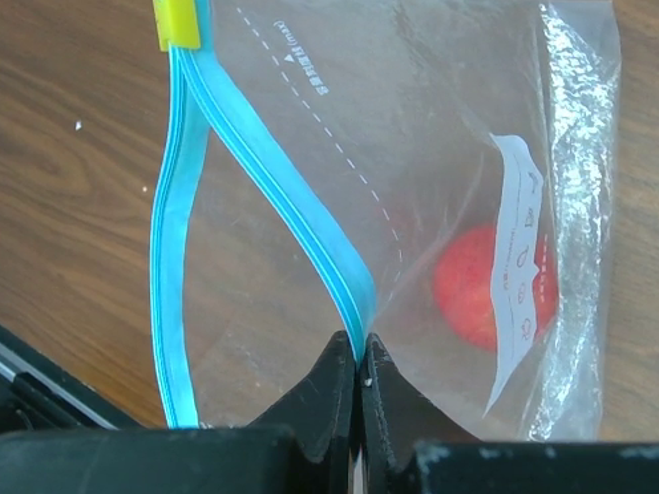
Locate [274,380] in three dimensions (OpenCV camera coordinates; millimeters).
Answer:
(-42, 103, 400)

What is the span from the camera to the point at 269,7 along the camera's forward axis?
377 millimetres

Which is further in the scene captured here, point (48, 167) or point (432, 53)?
point (48, 167)

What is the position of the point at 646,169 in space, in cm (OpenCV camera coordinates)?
(18.0, -4.4, 28.8)

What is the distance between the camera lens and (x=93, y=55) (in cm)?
44.8

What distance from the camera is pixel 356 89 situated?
1.168 feet

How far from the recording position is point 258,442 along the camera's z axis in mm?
33

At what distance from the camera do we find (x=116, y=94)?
441 mm

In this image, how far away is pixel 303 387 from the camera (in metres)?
0.099

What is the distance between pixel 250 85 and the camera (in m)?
0.386

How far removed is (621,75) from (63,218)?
448mm

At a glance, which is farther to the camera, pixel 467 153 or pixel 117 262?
pixel 117 262

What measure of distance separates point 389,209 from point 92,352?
307mm

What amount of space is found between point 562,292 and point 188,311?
11.20 inches

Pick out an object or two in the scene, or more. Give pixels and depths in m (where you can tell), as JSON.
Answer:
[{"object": "red fruit", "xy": [478, 286], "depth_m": 0.328}, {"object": "zip-top bag", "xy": [432, 152], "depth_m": 0.338}, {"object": "yellow slider", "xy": [176, 20]}]

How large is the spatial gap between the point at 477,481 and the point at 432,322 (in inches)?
12.61

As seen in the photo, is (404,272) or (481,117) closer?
(481,117)

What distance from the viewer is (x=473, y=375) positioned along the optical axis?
0.333 m
